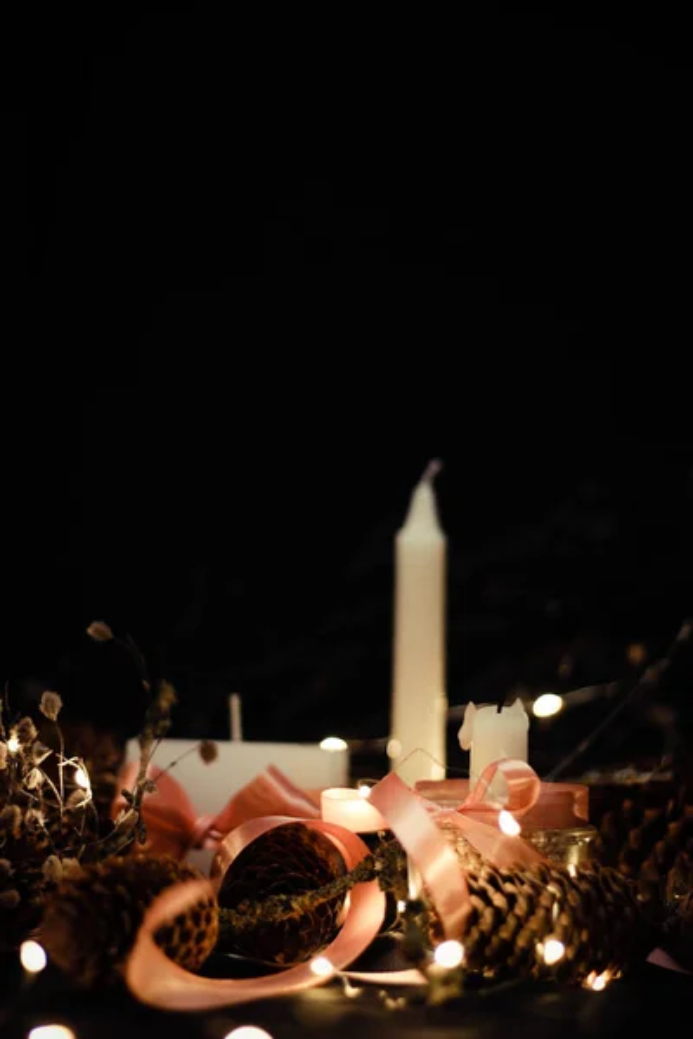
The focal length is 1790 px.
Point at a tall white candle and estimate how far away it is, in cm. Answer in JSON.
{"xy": [420, 639], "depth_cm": 92.6}
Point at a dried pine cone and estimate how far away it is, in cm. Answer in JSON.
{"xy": [551, 915], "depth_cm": 76.1}
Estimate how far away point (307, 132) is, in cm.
123.7
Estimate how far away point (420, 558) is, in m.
0.929
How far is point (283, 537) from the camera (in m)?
1.244
